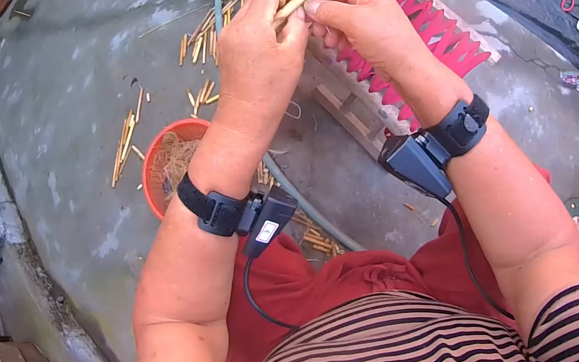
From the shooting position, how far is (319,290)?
456mm

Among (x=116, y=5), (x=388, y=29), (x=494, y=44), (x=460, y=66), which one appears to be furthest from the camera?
(x=116, y=5)

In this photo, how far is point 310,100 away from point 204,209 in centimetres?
61.6

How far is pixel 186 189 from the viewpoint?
263 millimetres

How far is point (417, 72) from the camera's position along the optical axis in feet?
0.733

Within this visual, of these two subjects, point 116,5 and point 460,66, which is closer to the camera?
point 460,66

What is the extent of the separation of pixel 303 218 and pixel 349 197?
0.405ft

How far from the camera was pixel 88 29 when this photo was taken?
104.1cm

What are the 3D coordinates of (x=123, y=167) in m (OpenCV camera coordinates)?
(-0.519, -0.025, 0.912)

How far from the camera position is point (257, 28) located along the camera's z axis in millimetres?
216

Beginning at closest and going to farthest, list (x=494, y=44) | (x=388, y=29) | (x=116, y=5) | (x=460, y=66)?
1. (x=388, y=29)
2. (x=460, y=66)
3. (x=494, y=44)
4. (x=116, y=5)

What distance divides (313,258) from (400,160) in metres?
0.573

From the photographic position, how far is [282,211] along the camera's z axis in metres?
0.289

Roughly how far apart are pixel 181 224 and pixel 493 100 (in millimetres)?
831

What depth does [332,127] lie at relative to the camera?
2.582 feet

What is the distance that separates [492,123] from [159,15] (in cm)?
110.7

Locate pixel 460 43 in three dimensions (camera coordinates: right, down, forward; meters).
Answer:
(0.307, -0.240, 0.477)

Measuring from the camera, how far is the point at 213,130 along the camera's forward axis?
258 millimetres

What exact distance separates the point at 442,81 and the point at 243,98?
0.512 ft

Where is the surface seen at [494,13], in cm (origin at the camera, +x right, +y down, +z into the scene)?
(63.9, -50.5, 74.9)

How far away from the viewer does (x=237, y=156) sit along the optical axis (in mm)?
249

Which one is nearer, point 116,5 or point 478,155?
point 478,155
